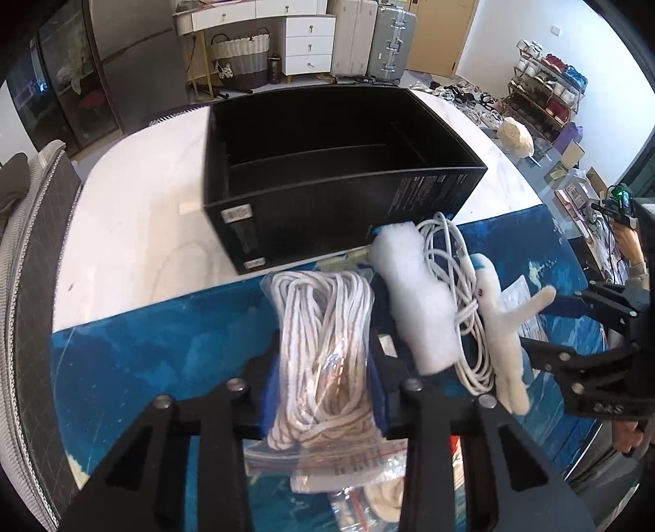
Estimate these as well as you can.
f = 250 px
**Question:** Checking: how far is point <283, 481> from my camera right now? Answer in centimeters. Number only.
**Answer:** 9.9

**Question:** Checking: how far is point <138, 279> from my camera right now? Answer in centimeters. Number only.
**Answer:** 14.5

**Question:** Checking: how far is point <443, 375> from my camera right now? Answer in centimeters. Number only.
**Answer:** 13.1

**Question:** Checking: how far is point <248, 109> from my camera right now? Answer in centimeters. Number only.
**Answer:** 15.0

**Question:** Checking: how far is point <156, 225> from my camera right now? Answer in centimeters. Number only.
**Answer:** 16.7

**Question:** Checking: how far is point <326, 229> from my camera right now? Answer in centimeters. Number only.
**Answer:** 13.7

